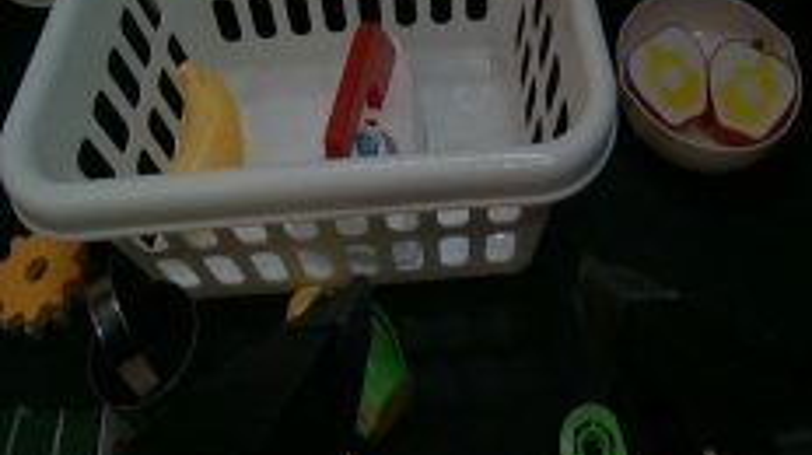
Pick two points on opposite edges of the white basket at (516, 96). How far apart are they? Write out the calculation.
Real size ≈ 28.5 cm
Edges: (18, 92), (604, 43)
Apparent size = sqrt((604 - 18)^2 + (92 - 43)^2) = 588 px
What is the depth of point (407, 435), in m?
0.300
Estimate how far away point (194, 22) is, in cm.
39.0
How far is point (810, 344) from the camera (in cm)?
31.8
